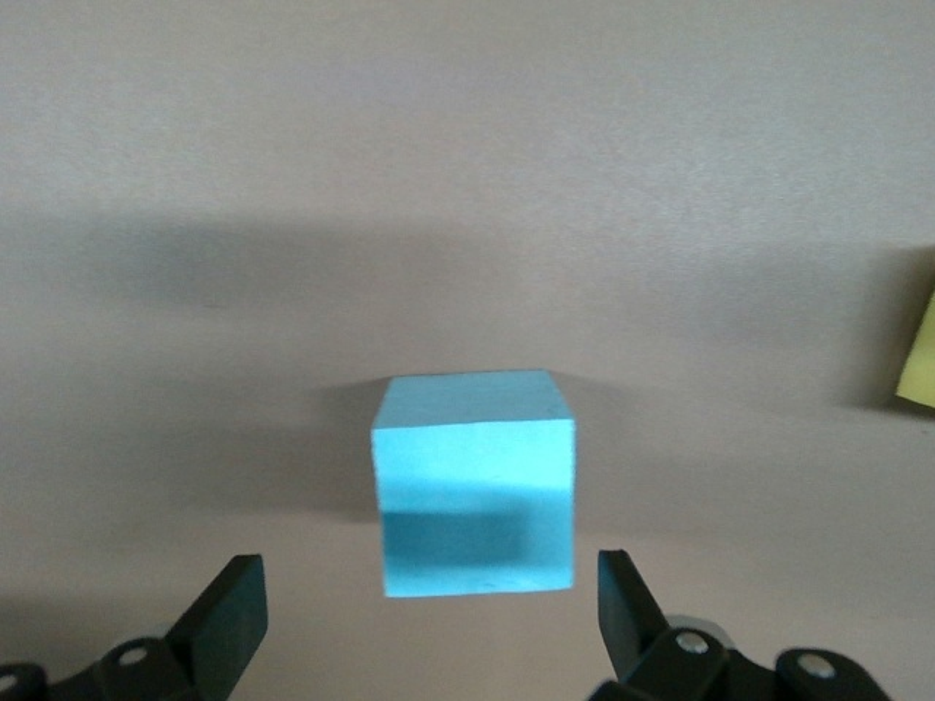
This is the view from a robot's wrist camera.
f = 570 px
1. What three-part shift, in the hand's frame, reaches the light blue cube at <472, 446> (cm)?
1 cm right, 3 cm up and 1 cm forward.
2. how far up or down should you move the gripper, in its own frame, to line up on the yellow block at <913, 373> (cm)?
Jog 4 cm up.
3. Which side would I find the yellow block at <913, 373> on relative to my fingers, left or right?
Confirmed: right.
